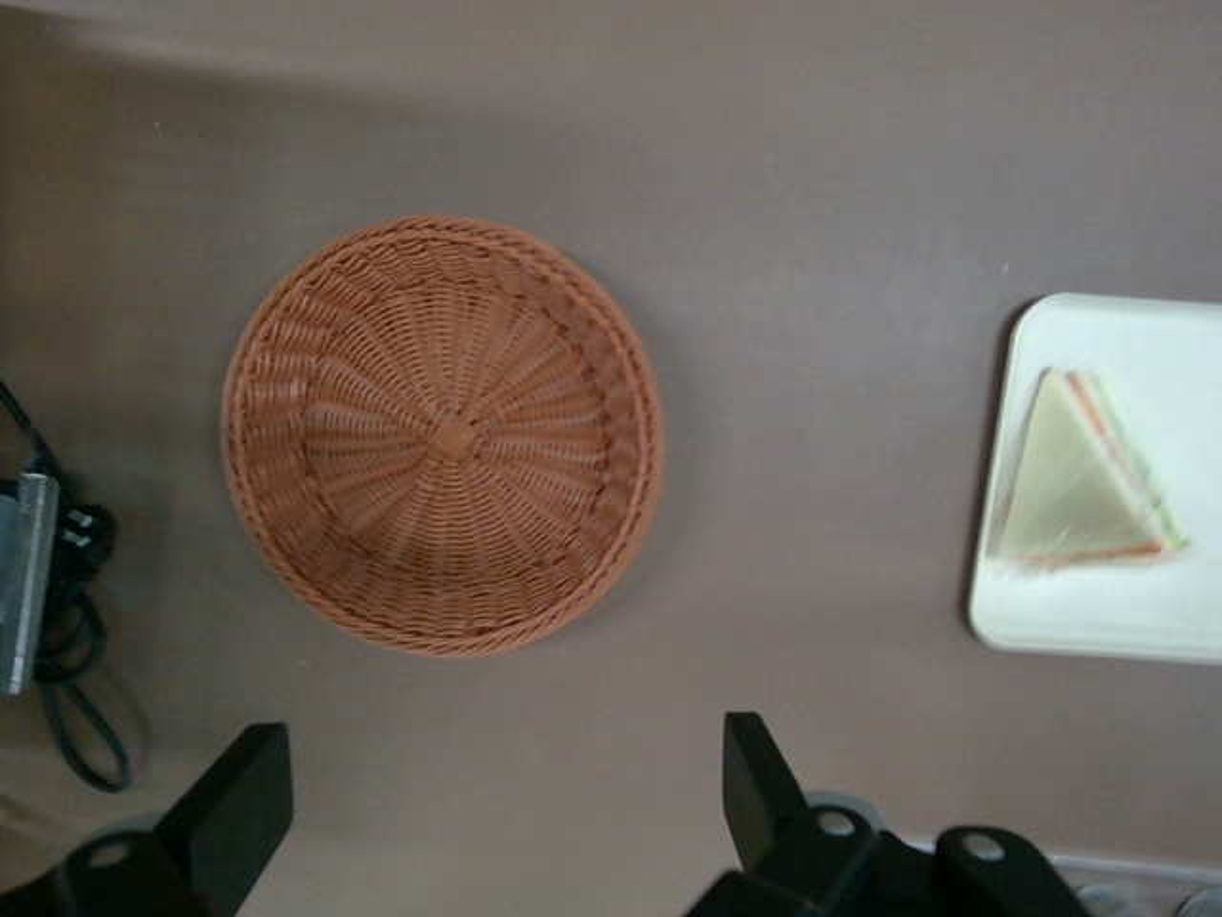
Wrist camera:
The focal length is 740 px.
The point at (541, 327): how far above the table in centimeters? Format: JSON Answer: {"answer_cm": 1.6}
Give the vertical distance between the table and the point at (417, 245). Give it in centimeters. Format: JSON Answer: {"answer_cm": 4.9}
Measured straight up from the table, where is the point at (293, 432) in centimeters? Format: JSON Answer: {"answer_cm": 2.2}
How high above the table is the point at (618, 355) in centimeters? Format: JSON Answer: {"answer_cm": 5.5}
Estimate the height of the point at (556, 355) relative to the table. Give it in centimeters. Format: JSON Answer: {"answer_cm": 1.6}
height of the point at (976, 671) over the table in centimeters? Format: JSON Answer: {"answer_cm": 0.0}
